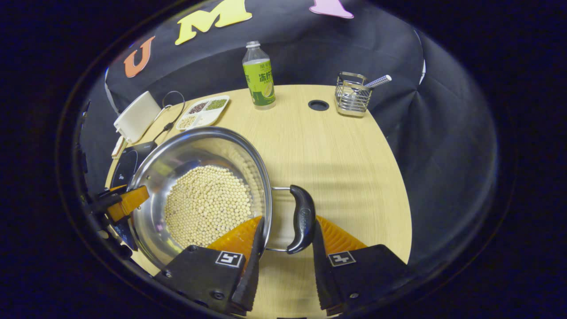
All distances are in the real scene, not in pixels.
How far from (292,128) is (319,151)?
8.9 centimetres

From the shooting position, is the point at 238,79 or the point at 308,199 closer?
the point at 308,199

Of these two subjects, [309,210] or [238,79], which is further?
[238,79]

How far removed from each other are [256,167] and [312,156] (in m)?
0.128

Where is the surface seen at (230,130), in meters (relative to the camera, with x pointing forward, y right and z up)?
(0.181, -0.074, 0.050)

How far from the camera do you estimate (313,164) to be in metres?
0.246

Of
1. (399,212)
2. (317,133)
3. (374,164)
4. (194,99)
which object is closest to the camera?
(399,212)

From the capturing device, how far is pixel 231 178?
22.8 cm

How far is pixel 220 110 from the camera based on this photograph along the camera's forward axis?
1.144ft

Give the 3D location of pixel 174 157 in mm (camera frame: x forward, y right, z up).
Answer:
(211, -209, 12)

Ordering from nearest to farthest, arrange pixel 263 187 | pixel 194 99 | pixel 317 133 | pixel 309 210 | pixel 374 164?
pixel 309 210 → pixel 263 187 → pixel 374 164 → pixel 317 133 → pixel 194 99

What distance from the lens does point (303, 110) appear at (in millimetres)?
344

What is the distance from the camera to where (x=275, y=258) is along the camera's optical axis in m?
0.158

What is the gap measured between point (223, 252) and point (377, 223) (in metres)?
0.216

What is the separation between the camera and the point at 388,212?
177 mm

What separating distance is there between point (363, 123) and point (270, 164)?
24.9cm

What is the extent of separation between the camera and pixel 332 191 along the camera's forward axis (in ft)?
0.701

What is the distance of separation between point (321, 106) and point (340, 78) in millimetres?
107

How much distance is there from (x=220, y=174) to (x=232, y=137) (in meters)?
0.093

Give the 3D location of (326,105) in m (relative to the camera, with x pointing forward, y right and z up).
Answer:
(0.351, 0.115, 0.178)

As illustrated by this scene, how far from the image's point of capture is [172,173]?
220 mm

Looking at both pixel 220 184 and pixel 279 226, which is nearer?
pixel 279 226

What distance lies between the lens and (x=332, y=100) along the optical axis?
36.8 centimetres
